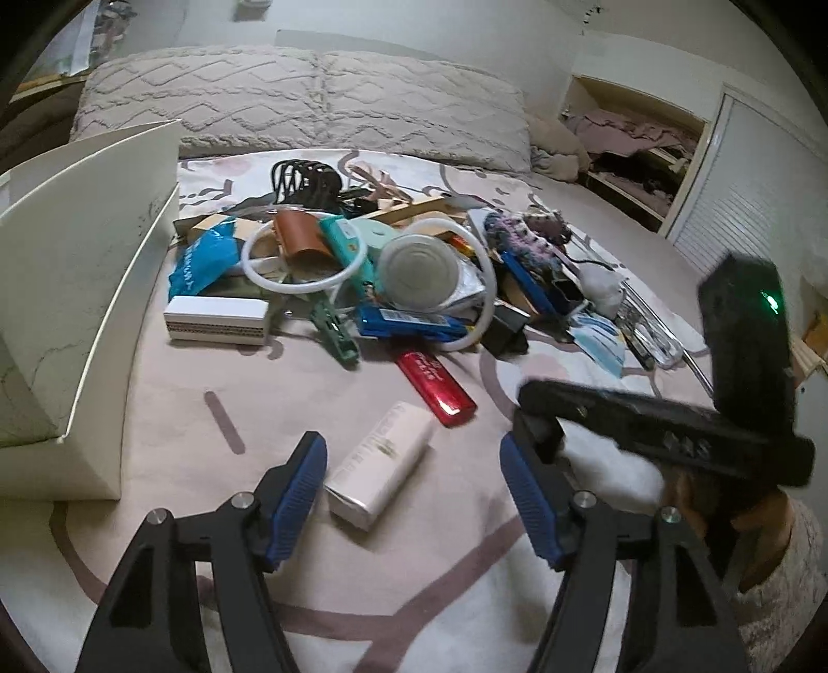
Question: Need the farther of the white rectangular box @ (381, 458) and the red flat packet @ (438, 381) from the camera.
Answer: red flat packet

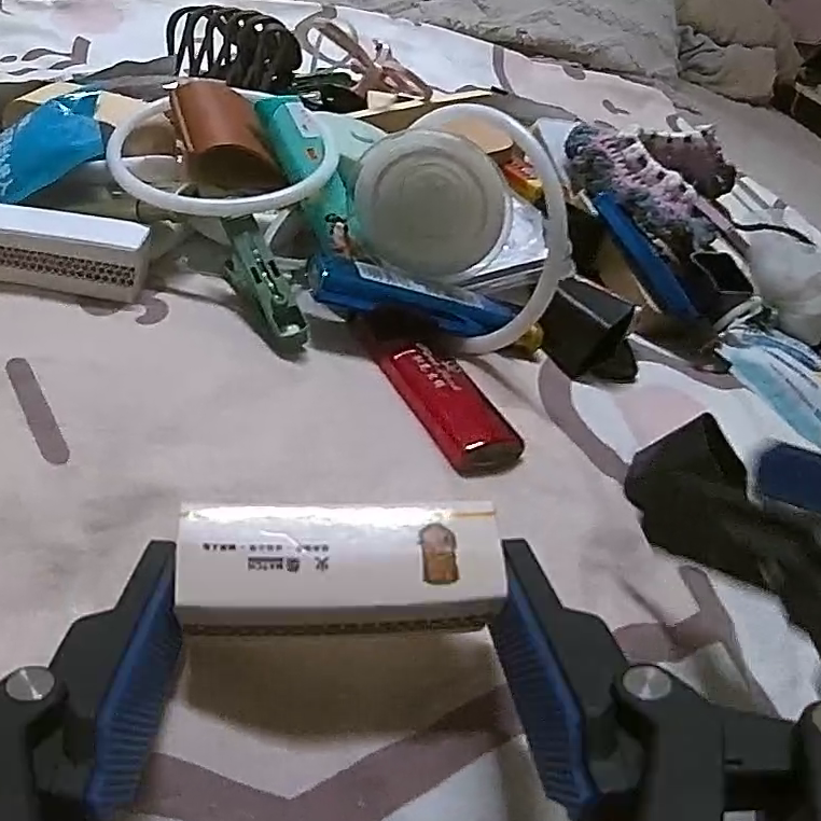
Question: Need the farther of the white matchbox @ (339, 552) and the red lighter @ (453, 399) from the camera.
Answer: red lighter

